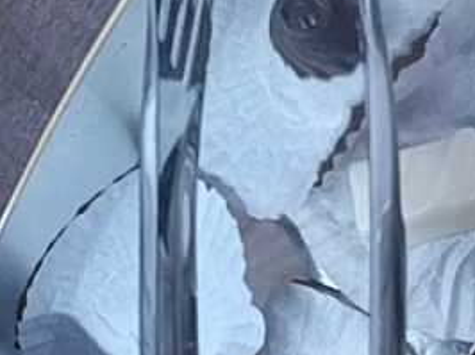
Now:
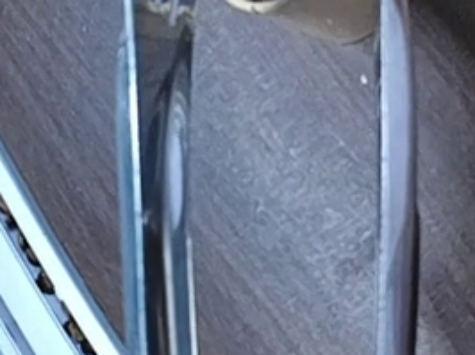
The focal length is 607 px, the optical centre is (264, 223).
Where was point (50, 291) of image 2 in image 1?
out of view
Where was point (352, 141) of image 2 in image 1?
out of view
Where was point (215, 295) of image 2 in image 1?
out of view
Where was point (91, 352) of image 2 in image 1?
out of view
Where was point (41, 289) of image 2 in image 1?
out of view
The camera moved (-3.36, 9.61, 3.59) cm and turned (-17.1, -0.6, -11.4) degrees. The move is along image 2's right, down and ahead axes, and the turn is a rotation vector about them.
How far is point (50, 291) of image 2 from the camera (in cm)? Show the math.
Match in image 1: out of view, so can't triangulate
Estimated depth ≈ 22.0 cm
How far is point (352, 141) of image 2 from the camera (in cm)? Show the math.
Match in image 1: out of view, so can't triangulate
Estimated depth ≈ 15.8 cm
